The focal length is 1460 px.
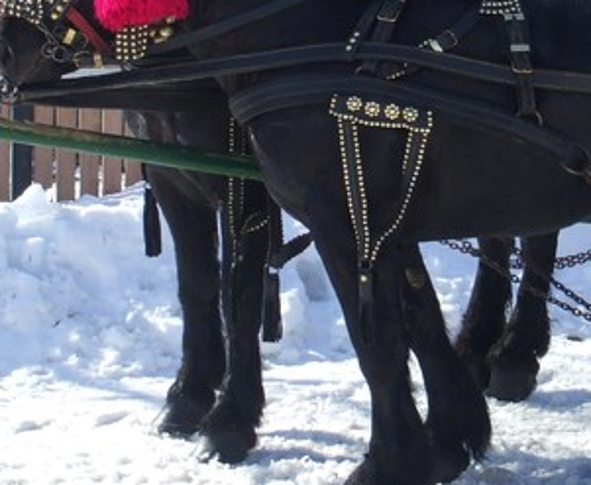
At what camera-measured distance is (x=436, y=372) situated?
476 centimetres

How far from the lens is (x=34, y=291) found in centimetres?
678

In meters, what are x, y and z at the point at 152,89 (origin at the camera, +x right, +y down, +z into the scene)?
(-0.45, -0.48, 4.57)

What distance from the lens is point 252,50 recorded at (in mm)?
4172

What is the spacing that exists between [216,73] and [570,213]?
3.71 ft

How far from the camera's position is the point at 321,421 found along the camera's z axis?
537cm

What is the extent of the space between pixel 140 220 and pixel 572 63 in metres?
3.78

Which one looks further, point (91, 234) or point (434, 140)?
point (91, 234)

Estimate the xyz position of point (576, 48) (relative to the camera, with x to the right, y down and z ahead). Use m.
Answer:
(0.82, -0.57, 4.22)

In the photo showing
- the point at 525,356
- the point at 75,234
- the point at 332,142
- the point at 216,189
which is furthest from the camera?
the point at 75,234

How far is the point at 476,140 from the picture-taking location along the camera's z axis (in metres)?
4.10

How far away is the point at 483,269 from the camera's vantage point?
19.2 ft

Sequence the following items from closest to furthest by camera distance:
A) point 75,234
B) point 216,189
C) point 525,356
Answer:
point 216,189, point 525,356, point 75,234

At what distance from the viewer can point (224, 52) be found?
4203 millimetres

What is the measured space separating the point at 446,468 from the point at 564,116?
3.87 feet

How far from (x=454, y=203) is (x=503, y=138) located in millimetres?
231

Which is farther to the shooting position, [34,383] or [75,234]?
[75,234]

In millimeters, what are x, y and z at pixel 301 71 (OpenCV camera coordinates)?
(16, -476, 4044)

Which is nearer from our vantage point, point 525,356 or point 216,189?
point 216,189

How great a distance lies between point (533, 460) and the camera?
192 inches

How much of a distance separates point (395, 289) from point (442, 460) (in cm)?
73

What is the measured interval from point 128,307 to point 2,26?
2918 millimetres

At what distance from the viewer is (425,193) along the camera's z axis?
162 inches
